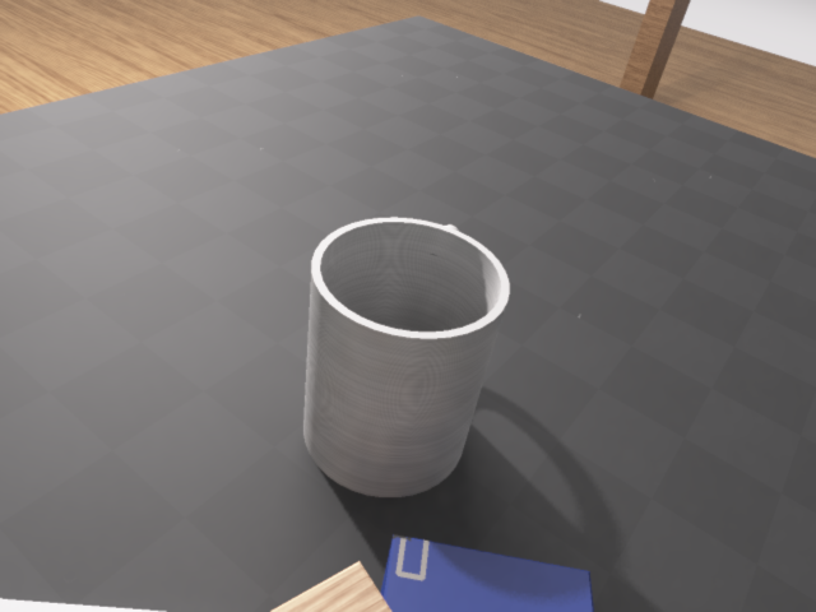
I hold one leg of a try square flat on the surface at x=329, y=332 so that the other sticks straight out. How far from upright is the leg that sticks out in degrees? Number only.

90

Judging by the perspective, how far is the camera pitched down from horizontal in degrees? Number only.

39

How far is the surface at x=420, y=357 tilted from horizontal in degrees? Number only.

90

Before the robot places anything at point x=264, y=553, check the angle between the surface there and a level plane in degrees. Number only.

0

